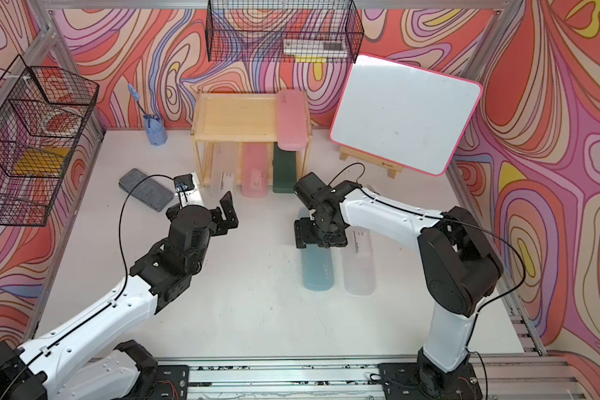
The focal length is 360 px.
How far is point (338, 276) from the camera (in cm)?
90.0
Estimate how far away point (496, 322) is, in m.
0.834
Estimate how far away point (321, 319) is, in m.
0.836
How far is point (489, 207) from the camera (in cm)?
102.1
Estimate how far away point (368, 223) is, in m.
0.629
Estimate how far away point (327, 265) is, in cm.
87.9
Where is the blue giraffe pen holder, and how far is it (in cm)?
(156, 133), 114.7 cm
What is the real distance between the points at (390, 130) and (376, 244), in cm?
33.8
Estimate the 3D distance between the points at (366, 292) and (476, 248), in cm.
42.4
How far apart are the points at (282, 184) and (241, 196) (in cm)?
12.5
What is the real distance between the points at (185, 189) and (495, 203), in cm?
87.0
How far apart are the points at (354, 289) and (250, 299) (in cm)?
25.7
